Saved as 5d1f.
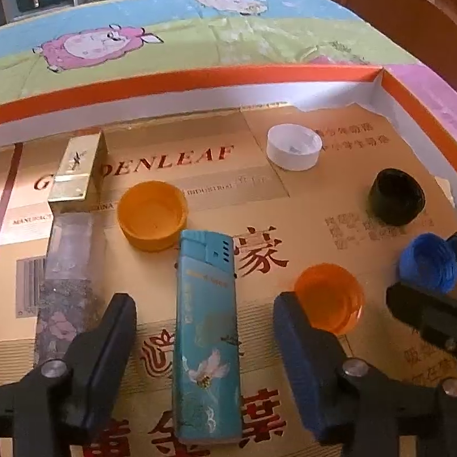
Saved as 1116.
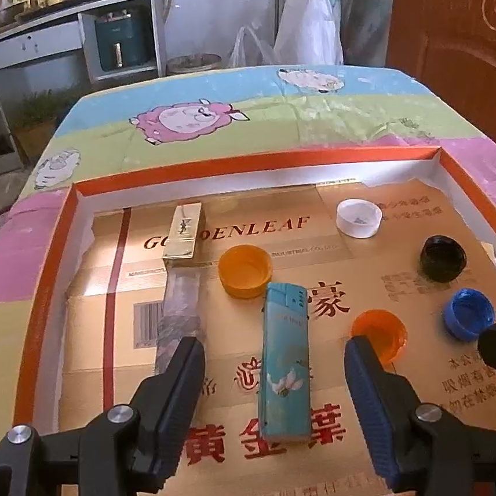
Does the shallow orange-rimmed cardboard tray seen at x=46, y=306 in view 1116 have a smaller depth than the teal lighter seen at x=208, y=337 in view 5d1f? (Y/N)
N.
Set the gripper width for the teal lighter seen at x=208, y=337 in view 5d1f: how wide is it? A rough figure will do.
1 inch.
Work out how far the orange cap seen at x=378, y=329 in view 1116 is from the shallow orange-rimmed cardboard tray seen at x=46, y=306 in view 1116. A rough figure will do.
7 inches.
